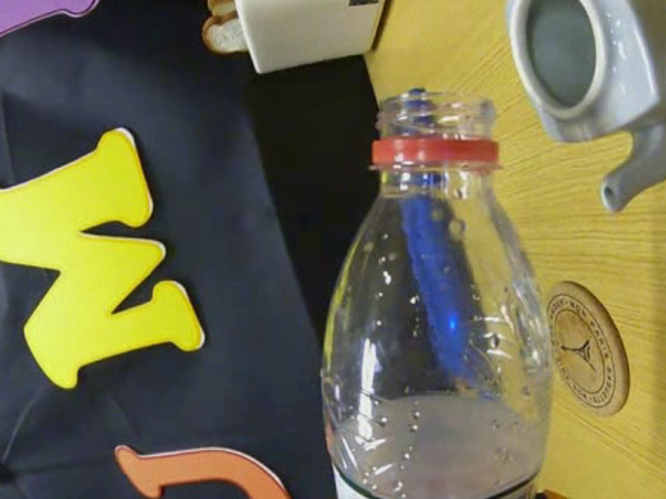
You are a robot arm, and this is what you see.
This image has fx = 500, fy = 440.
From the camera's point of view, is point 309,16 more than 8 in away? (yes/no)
Yes.
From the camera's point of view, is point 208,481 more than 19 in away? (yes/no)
Yes.
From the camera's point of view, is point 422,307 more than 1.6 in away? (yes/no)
Yes.
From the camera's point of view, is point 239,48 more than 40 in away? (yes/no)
No.
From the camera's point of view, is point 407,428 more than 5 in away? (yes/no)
No.
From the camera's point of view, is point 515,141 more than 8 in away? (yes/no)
Yes.
